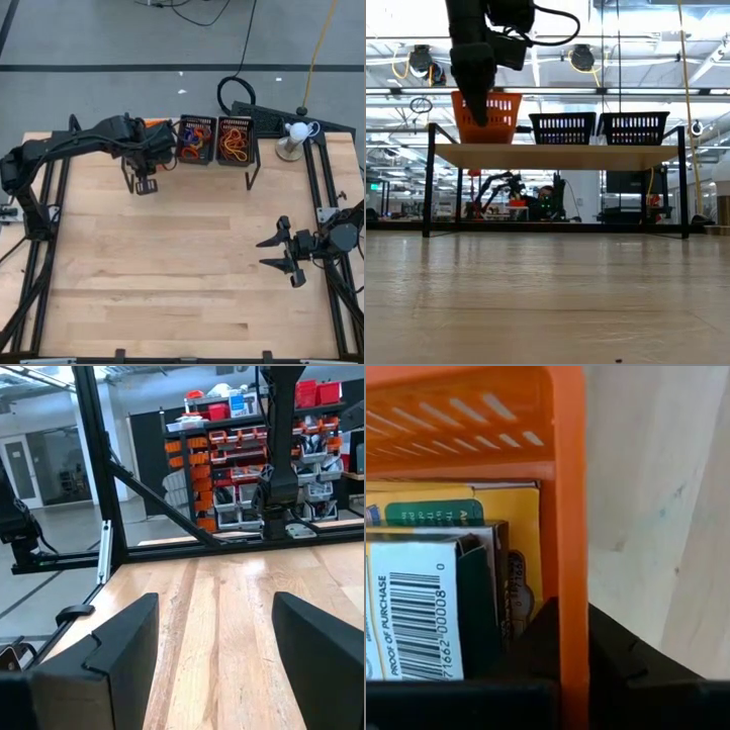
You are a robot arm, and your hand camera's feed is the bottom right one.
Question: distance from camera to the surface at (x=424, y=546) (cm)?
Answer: 9.4

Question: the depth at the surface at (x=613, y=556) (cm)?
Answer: 28.5

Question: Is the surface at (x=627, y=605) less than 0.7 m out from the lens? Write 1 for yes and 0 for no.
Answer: 1

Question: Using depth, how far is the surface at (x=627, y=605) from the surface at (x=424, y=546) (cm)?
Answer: 22.7

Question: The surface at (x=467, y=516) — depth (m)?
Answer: 0.126

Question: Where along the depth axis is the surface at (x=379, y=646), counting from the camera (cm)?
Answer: 10.1

